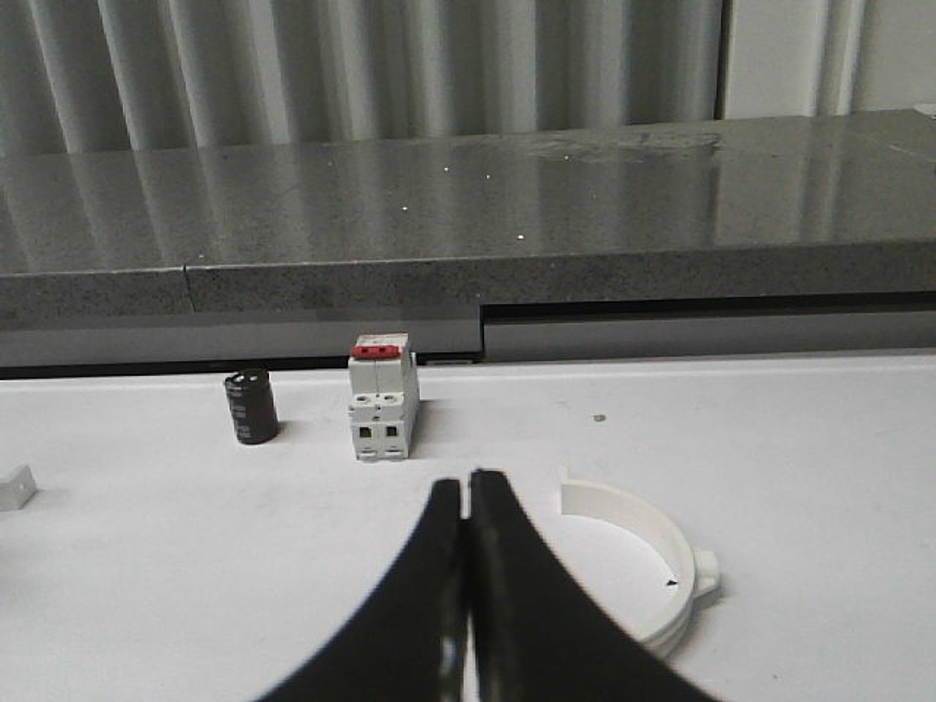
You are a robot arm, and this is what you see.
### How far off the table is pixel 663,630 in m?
0.017 m

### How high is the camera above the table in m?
0.271 m

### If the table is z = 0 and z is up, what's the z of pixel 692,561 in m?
0.019 m

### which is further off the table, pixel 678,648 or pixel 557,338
pixel 557,338

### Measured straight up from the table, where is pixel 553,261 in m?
0.093 m

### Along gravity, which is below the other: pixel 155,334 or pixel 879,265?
pixel 155,334

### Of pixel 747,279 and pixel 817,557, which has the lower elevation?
pixel 817,557

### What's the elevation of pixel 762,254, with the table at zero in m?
0.092 m

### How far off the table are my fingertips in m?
0.193 m

